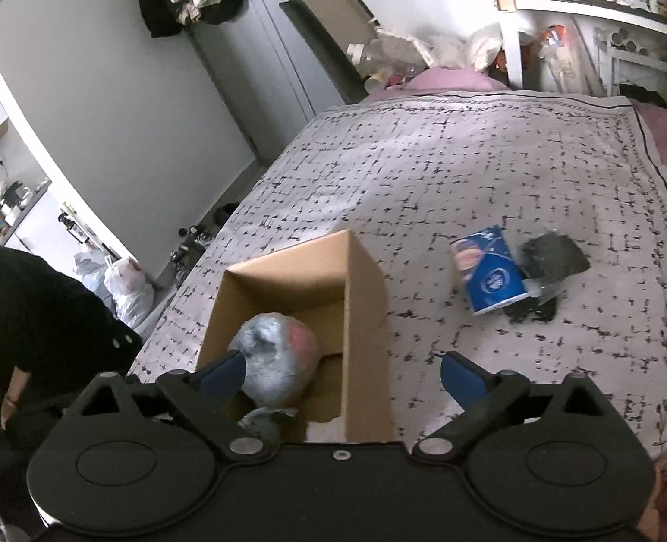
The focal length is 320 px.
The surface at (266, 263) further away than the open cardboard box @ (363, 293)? yep
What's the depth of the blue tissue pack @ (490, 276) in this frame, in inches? About 9.8 in.
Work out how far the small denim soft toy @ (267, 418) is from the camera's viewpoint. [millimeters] Roughly 251 mm from the viewpoint.
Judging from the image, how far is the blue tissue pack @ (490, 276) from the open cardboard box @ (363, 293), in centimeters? I'd say 11.0 cm.
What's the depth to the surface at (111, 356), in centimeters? The camera is 85.4 cm from the surface at (111, 356).
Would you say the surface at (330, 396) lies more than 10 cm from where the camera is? yep
